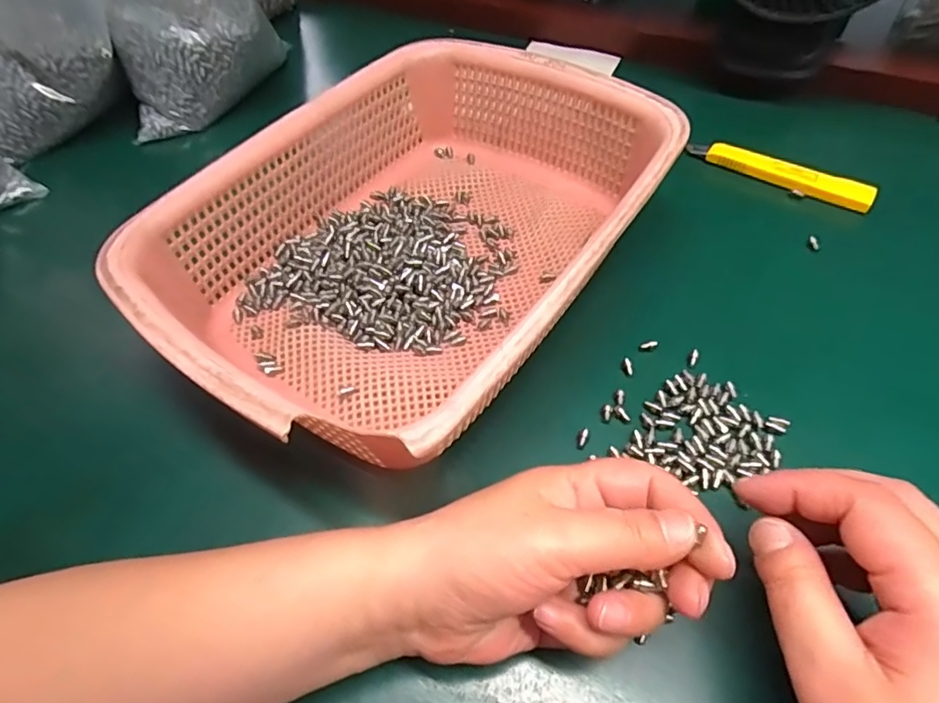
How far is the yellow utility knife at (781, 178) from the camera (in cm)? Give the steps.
Edges: (685, 147), (874, 202)
Real span parallel to the image plane ~ 14.3 cm
Span in pixels = sqrt((874 - 685)**2 + (202 - 147)**2) = 197 px
Focal length ~ 550 px
Distance from the camera = focal length * real span / span in pixels = 550 * 14.3 / 197 = 39.9 cm
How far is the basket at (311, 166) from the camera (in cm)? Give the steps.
Edges: (569, 62), (270, 435)
Real span parallel to the image plane ~ 27.9 cm
Span in pixels = sqrt((569 - 270)**2 + (435 - 62)**2) = 478 px
Distance from the camera = focal length * real span / span in pixels = 550 * 27.9 / 478 = 32.1 cm
